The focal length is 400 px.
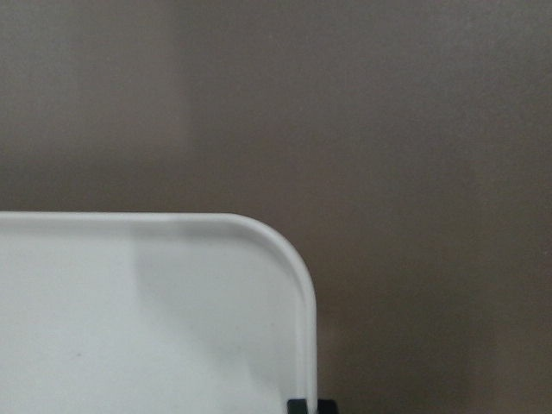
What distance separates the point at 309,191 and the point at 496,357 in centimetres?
11.1

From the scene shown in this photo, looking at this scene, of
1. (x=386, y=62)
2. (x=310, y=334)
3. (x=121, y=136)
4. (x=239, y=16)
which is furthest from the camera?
(x=121, y=136)

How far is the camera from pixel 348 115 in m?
0.190

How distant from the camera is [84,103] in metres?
0.237

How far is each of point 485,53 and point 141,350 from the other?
196mm

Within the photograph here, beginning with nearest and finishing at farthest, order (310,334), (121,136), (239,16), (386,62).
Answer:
(310,334), (386,62), (239,16), (121,136)

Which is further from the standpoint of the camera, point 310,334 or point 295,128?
point 295,128

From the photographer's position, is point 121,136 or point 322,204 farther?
point 121,136

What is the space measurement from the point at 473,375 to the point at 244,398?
0.334 feet

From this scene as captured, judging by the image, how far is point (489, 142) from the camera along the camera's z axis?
17.2 cm

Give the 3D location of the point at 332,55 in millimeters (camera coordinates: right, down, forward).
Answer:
(27, -72, 191)

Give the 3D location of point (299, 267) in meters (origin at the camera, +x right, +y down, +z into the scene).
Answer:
(0.009, 0.025, 0.159)

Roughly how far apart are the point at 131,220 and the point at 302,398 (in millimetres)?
102

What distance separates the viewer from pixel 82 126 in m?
0.238

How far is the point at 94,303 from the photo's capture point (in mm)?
179

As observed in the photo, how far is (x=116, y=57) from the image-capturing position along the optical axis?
0.230m

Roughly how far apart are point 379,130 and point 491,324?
99 mm

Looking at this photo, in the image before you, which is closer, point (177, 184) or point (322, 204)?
point (322, 204)

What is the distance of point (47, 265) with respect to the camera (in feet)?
0.605

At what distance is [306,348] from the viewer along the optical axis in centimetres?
15.8

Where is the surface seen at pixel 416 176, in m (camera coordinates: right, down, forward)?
(0.063, -0.013, 0.182)

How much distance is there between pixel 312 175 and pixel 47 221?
0.411 ft

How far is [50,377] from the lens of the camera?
0.181 metres
